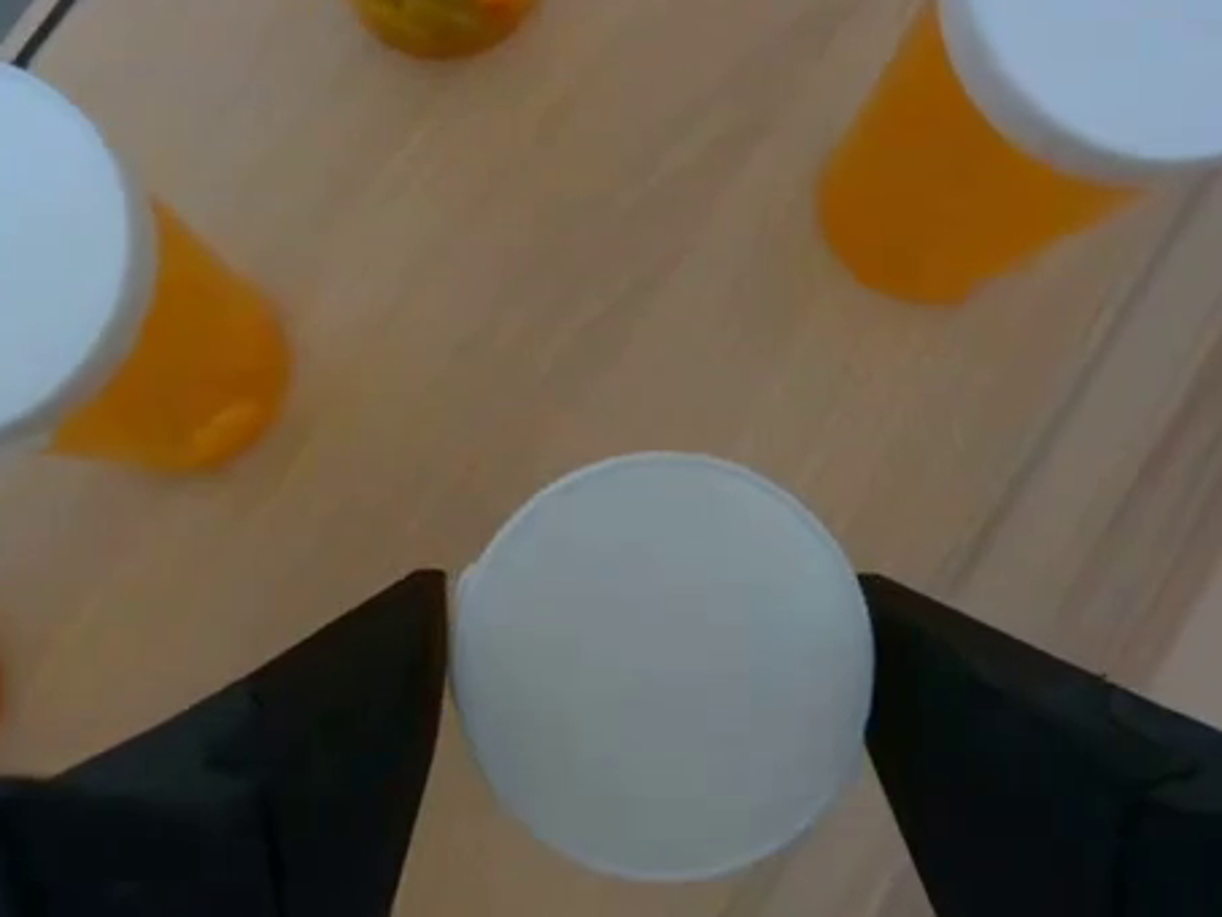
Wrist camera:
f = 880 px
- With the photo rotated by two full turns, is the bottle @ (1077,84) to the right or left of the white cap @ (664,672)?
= right
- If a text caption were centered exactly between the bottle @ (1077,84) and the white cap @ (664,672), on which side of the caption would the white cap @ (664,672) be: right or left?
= left
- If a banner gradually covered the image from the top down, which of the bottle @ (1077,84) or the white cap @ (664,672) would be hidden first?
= the bottle
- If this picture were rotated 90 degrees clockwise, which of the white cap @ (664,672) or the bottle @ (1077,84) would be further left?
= the white cap
